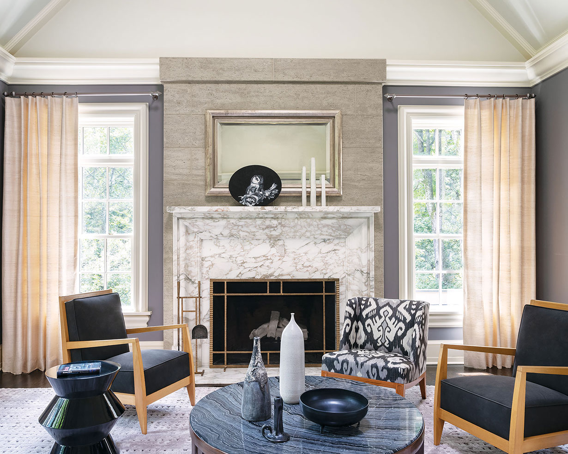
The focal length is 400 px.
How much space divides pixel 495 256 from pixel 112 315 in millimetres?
3241

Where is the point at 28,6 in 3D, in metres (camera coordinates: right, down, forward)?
(-2.23, -1.93, 3.54)

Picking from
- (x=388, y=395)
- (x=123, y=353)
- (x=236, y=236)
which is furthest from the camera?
(x=236, y=236)

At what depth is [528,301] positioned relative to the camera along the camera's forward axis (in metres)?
3.68

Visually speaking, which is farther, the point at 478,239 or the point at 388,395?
the point at 478,239

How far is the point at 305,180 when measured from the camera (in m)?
3.49

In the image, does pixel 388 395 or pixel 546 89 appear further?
pixel 546 89

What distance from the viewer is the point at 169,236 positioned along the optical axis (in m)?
3.68

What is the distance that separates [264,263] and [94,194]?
183 centimetres

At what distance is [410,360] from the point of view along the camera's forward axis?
2.68 metres

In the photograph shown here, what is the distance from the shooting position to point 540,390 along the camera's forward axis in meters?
1.99

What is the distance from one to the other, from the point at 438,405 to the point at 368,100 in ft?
8.66

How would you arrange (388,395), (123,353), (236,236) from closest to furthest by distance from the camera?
(388,395), (123,353), (236,236)

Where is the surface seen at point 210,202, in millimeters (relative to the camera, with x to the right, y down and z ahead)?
(-674, -224, 3703)

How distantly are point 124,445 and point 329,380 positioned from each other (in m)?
1.19

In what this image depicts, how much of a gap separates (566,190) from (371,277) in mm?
1798

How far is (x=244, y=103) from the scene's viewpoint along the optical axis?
373cm

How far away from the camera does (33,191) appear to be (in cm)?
364

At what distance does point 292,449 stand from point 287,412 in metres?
0.31

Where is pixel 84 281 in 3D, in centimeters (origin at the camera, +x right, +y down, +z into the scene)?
(-194, 52, 393)

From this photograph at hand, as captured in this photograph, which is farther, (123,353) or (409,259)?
(409,259)

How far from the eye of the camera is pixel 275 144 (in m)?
3.77

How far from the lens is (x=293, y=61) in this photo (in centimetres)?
370
